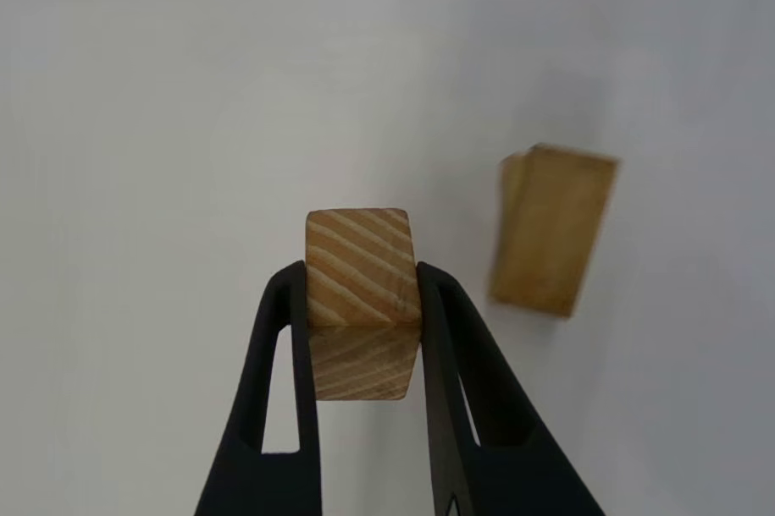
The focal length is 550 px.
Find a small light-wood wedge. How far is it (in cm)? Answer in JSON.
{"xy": [358, 298], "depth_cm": 11.7}
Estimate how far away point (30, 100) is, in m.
0.260
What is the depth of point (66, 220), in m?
0.267
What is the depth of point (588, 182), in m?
0.185
